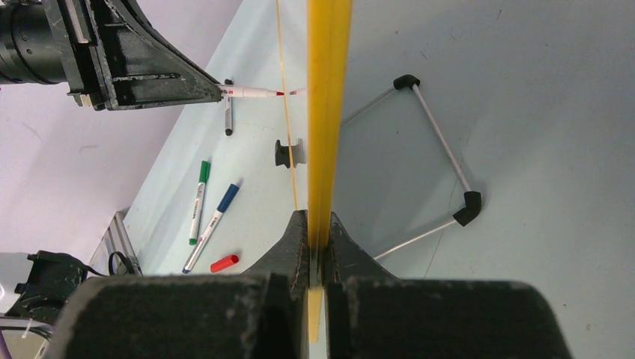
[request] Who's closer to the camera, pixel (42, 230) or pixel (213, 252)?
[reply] That's pixel (213, 252).
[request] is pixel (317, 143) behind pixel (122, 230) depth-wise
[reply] no
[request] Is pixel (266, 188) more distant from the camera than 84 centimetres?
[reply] no
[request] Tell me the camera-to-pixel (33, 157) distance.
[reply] Roughly 64.5 centimetres.
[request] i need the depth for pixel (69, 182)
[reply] 69.5 centimetres from the camera.
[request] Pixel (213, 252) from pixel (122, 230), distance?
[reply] About 39.8 centimetres, straight-line.
